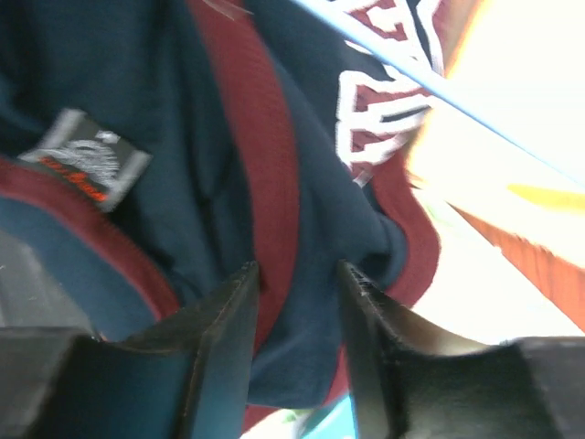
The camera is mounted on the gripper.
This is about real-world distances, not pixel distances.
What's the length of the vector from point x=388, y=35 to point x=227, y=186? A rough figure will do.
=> About 11 cm.
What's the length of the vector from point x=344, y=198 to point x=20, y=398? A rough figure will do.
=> About 14 cm.
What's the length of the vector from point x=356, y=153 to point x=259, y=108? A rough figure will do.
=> About 6 cm.
